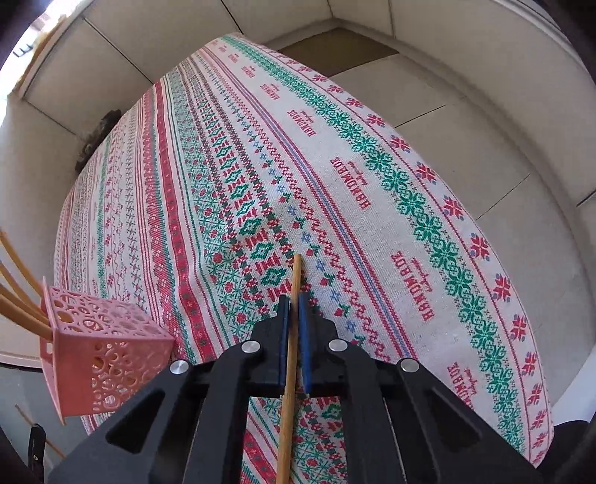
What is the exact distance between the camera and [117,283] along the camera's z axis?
19.2cm

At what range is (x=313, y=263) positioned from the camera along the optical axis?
13.0cm

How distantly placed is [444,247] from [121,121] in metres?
0.564

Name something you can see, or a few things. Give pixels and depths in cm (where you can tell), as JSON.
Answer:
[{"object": "holder", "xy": [108, 353]}, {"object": "cloth", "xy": [372, 185], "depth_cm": 13.0}]

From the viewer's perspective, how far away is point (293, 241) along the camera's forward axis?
138 mm

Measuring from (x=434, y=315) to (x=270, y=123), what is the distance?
184 mm

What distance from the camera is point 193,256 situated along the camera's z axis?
16.2cm

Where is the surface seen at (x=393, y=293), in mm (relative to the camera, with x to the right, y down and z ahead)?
(52, 25, 111)

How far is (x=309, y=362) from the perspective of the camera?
7.3cm

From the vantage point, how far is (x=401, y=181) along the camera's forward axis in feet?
0.410

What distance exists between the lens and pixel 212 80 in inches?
9.45

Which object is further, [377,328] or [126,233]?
[126,233]

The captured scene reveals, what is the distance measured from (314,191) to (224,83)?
0.698 feet

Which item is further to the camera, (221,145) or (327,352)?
(221,145)

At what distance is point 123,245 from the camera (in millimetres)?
203

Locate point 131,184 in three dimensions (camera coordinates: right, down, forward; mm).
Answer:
(-207, -78, 228)

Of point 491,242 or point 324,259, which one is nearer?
point 324,259

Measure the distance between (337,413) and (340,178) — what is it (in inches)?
5.54
